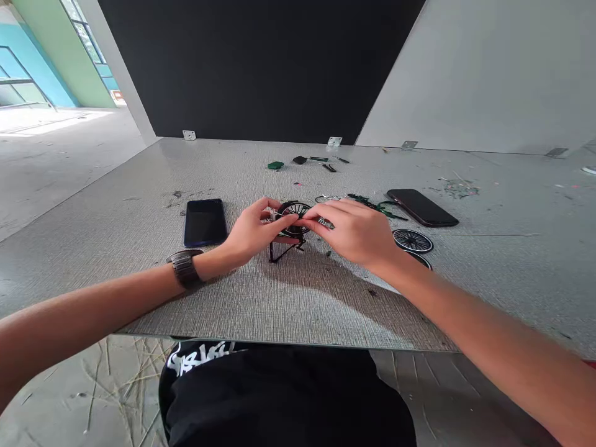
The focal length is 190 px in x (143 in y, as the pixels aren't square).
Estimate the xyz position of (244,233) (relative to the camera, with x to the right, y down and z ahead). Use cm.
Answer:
(-6.8, 1.7, 23.7)

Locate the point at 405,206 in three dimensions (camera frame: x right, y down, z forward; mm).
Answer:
(230, -50, 480)

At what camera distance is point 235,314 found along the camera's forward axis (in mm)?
233

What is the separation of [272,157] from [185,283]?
569mm

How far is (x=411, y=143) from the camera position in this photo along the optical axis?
33.22 inches

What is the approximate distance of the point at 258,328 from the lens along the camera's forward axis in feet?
0.744

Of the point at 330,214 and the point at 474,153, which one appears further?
the point at 474,153

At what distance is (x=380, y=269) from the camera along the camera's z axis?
25.2 centimetres

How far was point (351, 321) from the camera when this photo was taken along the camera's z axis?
259 millimetres

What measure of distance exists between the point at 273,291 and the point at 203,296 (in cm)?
9.5

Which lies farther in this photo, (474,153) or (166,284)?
(474,153)

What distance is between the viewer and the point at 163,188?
0.411 meters

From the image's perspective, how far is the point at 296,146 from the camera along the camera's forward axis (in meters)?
0.748

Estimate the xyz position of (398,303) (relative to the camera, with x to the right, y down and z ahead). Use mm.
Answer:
(129, 141, 293)

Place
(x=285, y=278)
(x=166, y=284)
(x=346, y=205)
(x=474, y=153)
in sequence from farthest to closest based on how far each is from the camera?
(x=474, y=153) → (x=285, y=278) → (x=346, y=205) → (x=166, y=284)

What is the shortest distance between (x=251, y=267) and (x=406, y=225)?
326 mm

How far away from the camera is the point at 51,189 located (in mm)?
1230

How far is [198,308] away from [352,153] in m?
0.772

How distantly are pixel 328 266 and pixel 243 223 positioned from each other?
0.163m

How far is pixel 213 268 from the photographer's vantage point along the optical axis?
21.9 centimetres

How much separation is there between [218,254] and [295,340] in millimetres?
156

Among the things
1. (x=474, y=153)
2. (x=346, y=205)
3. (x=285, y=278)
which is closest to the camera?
(x=346, y=205)

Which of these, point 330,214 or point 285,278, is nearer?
point 330,214
